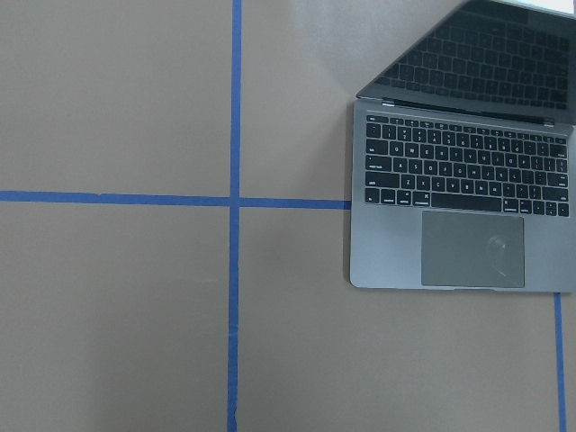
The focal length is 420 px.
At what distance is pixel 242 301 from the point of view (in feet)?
1.433

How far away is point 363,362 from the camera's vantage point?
0.459 metres

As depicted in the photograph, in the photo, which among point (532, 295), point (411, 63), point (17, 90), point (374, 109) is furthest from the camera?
point (532, 295)

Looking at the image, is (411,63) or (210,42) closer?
(411,63)

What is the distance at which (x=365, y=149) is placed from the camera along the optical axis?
0.474m

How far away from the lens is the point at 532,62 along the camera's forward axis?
0.368 metres

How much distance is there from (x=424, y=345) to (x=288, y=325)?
161 millimetres

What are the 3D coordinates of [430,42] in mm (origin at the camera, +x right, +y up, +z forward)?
(116, 142, 339)

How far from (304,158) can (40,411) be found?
360 millimetres

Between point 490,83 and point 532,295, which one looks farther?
point 532,295

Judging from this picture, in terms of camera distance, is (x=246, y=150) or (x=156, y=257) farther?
(x=246, y=150)

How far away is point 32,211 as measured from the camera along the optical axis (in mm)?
403

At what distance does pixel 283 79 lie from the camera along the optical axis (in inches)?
18.35

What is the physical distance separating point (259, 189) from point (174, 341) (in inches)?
7.04

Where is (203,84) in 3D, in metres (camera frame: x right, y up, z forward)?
(-0.090, 0.143, 0.447)

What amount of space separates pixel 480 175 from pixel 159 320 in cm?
39.9

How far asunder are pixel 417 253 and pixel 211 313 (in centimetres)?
23.8

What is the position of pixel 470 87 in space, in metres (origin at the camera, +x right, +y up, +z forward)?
(0.187, 0.133, 0.428)

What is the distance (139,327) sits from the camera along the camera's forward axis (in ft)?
1.358

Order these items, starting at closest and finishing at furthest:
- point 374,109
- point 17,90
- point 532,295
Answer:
1. point 17,90
2. point 374,109
3. point 532,295

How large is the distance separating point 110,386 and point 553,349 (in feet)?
1.670

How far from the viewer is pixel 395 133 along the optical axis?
1.583 feet

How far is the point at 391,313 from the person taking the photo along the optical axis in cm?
47.0
